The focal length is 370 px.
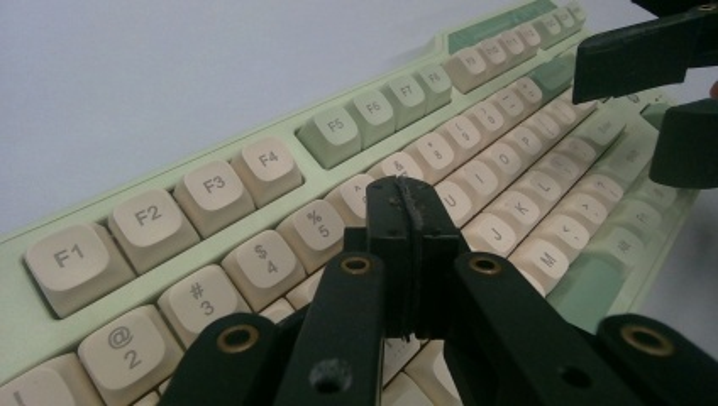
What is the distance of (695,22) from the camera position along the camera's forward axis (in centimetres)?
12.8

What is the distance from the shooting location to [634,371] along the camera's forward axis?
0.05m

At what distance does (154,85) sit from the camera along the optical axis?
17.2cm

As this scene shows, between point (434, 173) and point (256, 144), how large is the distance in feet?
0.21

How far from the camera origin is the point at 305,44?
214 millimetres

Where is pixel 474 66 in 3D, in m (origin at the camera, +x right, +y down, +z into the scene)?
(0.055, -0.065, 0.173)

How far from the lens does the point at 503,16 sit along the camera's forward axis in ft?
0.73

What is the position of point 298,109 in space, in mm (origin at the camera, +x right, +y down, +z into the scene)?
(-30, -48, 186)

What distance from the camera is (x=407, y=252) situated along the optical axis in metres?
0.08

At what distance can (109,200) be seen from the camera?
9.9 cm

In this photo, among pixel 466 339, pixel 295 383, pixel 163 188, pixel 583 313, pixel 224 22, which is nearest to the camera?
pixel 295 383

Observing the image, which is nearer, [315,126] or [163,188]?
[163,188]

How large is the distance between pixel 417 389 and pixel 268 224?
0.208 feet

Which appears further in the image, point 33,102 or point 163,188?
point 33,102

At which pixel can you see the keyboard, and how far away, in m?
[254,181], 0.112 m

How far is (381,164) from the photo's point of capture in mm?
129

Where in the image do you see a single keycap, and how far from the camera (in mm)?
(315, 227), 111 mm

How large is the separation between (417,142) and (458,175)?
0.02 m
